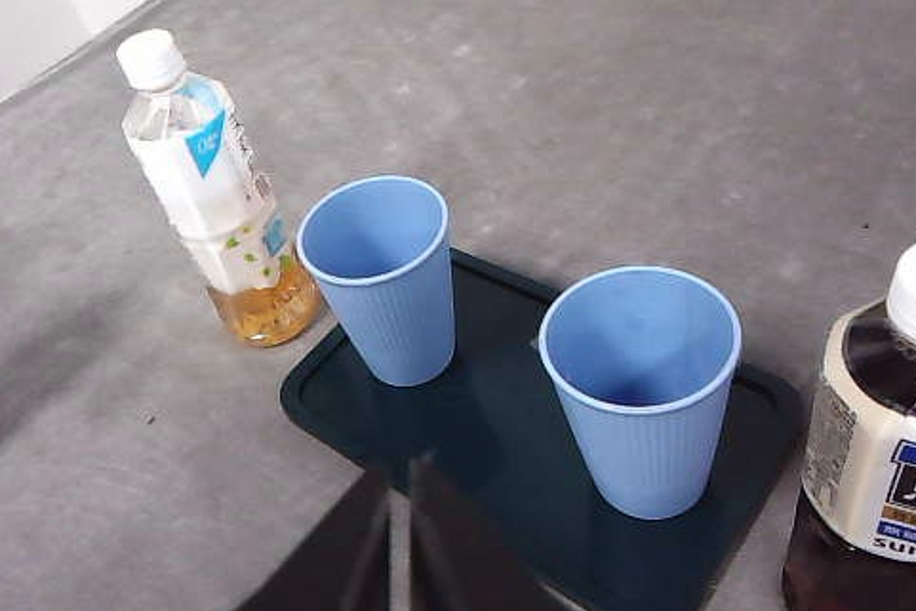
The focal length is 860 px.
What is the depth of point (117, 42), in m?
0.918
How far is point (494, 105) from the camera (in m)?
0.690
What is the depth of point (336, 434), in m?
0.499
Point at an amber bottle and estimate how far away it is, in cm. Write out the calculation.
Position in the image: (216, 195)
Edges: (136, 34), (289, 340)
Size in the image = √((289 − 136)² + (340 − 34)²) = 342 px
Real size ≈ 21.0 cm
Depth = focal length × real size ÷ size in the image = 860 × 21.0 ÷ 342 = 52.8 cm
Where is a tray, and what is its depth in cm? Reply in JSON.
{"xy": [513, 440], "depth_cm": 47.0}
